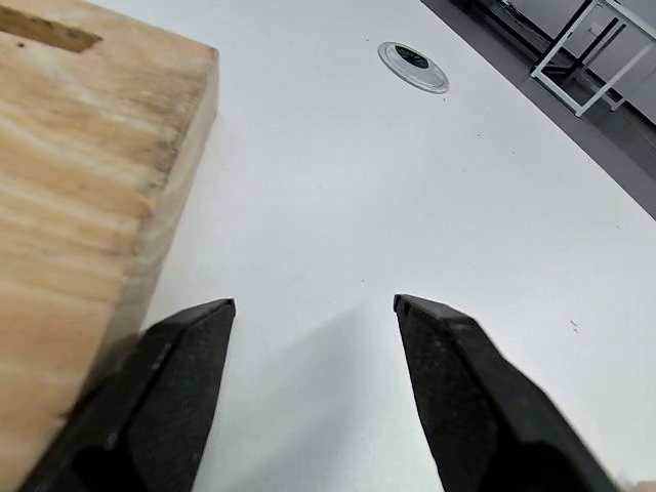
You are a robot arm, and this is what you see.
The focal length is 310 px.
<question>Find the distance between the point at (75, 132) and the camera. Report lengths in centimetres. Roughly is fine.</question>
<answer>Estimated at 9 centimetres.</answer>
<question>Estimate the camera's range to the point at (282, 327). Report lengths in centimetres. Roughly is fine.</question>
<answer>Somewhere near 11 centimetres.</answer>
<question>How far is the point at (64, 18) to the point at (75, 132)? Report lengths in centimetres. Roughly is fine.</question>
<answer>Around 6 centimetres, point to point.</answer>
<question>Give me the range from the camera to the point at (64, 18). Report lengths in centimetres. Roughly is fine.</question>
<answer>That's 11 centimetres.</answer>
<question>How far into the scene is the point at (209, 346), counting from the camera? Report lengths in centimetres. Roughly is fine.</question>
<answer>It's 8 centimetres away.</answer>
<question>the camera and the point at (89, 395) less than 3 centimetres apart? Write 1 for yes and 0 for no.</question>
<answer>0</answer>
